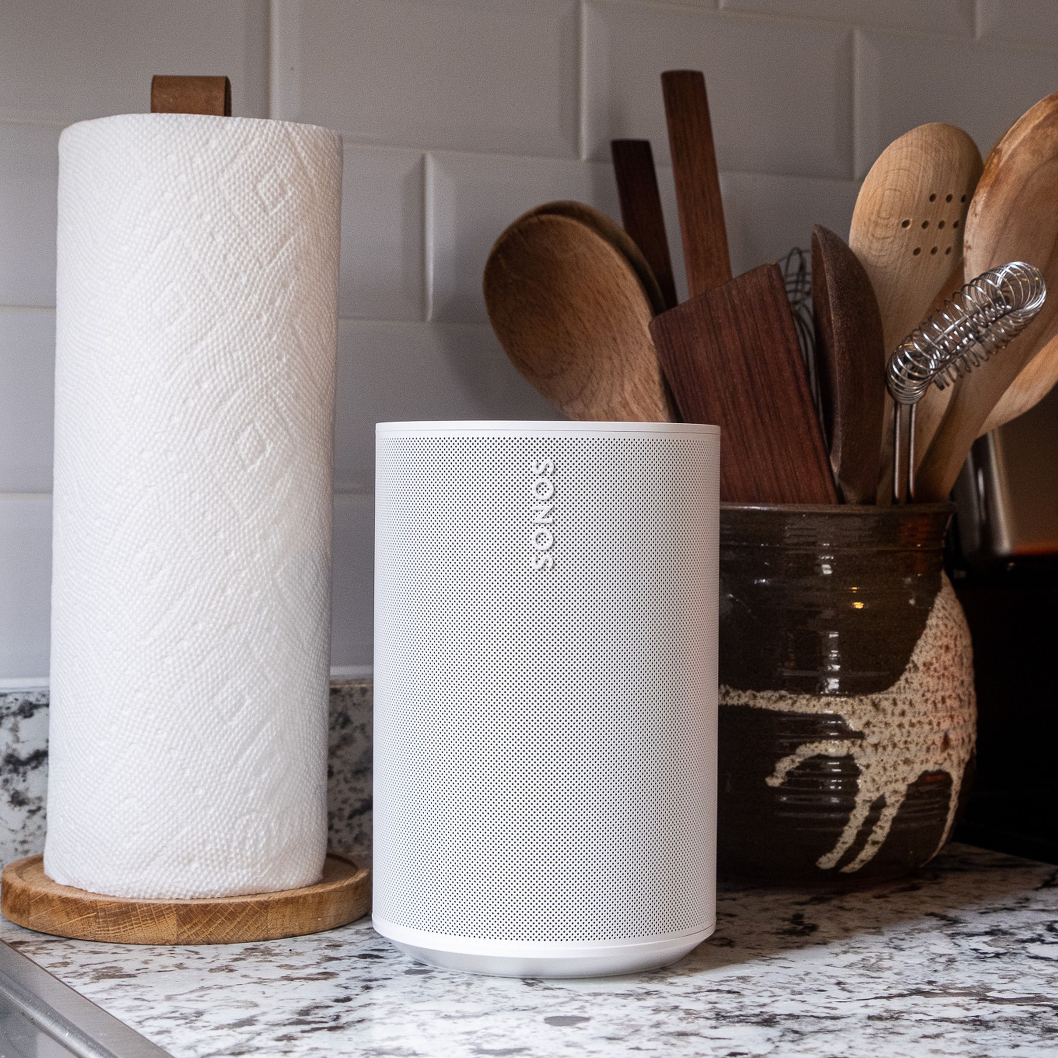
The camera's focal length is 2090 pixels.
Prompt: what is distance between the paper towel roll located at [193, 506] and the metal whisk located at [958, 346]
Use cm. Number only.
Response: 29

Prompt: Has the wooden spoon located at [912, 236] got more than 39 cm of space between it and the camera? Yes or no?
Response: Yes.

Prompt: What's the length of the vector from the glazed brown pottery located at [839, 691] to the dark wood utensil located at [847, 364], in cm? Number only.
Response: 13

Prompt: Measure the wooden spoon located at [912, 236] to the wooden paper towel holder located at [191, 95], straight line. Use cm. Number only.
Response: 29

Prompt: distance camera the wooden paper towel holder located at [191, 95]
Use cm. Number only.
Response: 79

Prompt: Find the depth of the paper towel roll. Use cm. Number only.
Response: 76

